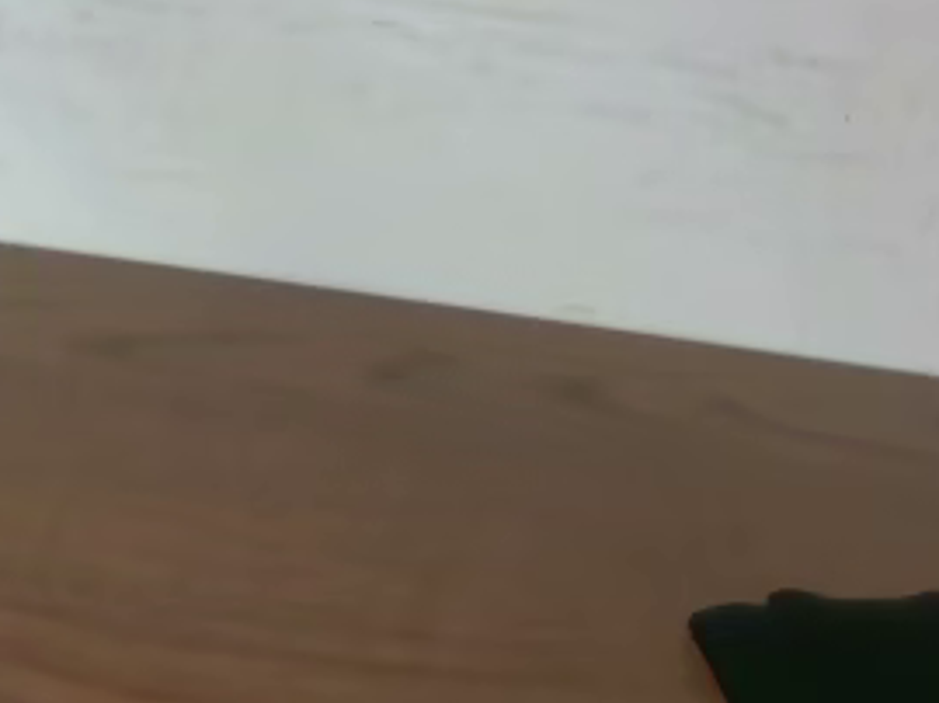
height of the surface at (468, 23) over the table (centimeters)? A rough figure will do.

Its height is 15 centimetres.

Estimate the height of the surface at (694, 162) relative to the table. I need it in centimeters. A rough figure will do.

It's 10 centimetres up.

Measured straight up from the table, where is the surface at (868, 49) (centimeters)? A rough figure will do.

It's 16 centimetres up.

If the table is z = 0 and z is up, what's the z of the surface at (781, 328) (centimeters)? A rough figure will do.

It's 2 centimetres up.

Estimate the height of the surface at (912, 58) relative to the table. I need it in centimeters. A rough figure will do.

It's 16 centimetres up.

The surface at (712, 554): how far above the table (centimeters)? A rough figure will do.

Its height is 0 centimetres.

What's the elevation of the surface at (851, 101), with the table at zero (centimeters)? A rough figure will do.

Its height is 14 centimetres.

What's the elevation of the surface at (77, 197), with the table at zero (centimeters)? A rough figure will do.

It's 3 centimetres up.

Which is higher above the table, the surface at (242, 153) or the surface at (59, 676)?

It's the surface at (242, 153).

